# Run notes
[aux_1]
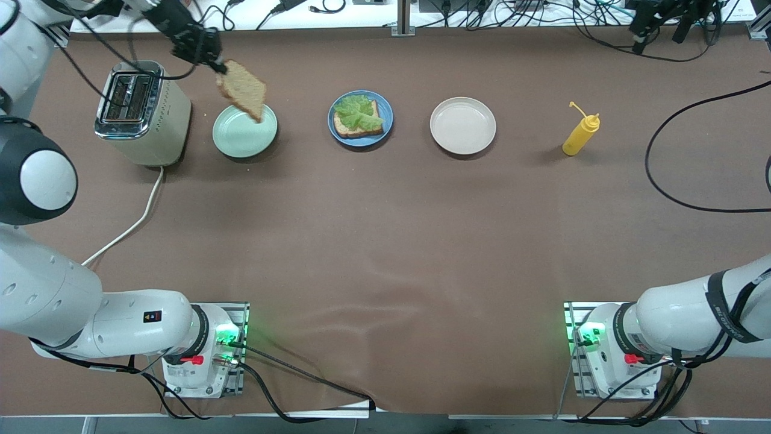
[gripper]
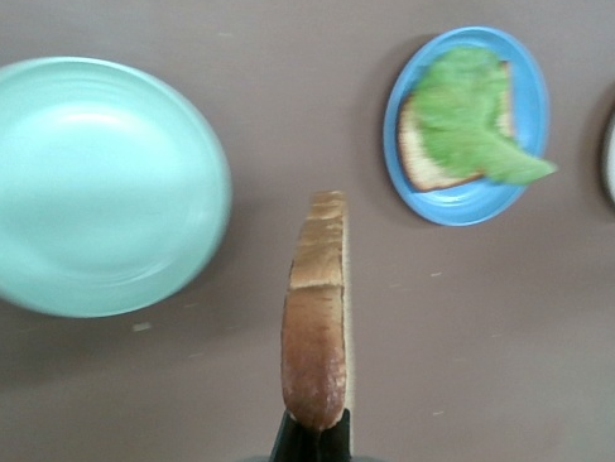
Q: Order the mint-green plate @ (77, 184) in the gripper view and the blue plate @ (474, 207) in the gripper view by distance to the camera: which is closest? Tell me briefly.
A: The mint-green plate is closer.
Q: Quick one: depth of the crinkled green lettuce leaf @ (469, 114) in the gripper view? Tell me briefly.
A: 19 inches, roughly.
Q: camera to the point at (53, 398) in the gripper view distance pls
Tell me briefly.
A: Somewhere near 17 inches.
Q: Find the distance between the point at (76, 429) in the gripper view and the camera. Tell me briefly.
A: It's roughly 18 inches from the lens.
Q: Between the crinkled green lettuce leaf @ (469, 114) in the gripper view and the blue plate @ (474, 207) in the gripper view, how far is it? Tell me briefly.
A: 4 inches
